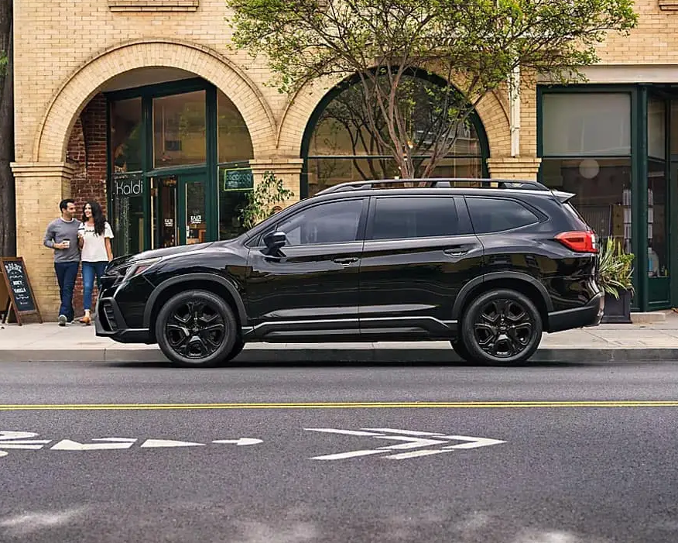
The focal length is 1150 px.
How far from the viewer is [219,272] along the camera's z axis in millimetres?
11648

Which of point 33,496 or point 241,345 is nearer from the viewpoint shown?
point 33,496

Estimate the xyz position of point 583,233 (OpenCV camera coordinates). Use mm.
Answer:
(2508, -389, 11838)

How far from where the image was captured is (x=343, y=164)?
18.0m

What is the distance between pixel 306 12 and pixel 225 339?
519 cm

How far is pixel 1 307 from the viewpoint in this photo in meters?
17.5

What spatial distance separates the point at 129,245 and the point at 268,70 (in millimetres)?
4398

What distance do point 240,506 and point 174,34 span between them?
1357 cm

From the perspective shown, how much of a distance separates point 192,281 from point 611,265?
6.34 metres

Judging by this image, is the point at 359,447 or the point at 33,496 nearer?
the point at 33,496

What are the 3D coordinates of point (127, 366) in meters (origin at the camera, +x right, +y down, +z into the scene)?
(-2.28, 1.02, 12.40)

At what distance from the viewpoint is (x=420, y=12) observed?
14.8m

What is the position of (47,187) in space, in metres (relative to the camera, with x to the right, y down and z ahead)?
(-4.58, -1.31, 18.09)

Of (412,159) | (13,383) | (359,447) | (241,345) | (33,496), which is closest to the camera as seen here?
(33,496)

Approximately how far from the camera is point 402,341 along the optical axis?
1233 cm

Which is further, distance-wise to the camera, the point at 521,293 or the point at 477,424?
the point at 521,293

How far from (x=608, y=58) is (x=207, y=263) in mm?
8580

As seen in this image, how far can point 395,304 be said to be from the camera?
38.2ft

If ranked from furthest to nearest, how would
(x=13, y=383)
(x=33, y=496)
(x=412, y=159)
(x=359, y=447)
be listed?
1. (x=412, y=159)
2. (x=13, y=383)
3. (x=359, y=447)
4. (x=33, y=496)

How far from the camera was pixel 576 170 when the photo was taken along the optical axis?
1802 cm

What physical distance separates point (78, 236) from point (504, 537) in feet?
44.2

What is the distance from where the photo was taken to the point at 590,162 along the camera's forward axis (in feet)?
58.9

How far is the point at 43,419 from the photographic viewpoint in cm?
790
